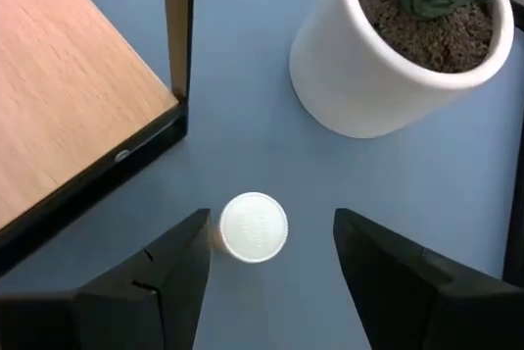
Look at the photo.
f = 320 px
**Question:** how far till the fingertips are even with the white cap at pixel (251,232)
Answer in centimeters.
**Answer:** around 0.9 cm

